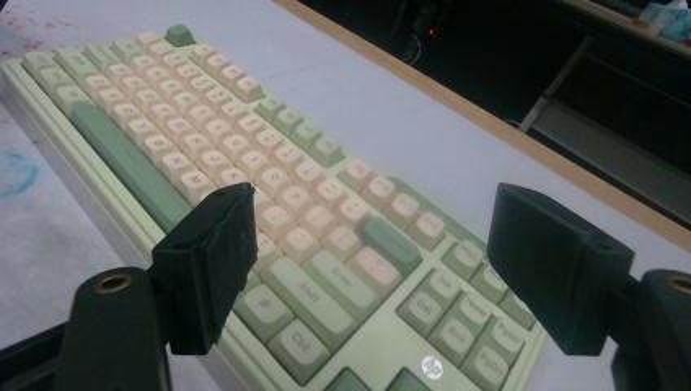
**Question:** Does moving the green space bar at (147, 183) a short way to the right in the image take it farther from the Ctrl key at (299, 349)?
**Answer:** no

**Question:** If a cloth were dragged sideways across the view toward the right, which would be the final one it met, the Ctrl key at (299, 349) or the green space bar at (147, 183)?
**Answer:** the Ctrl key

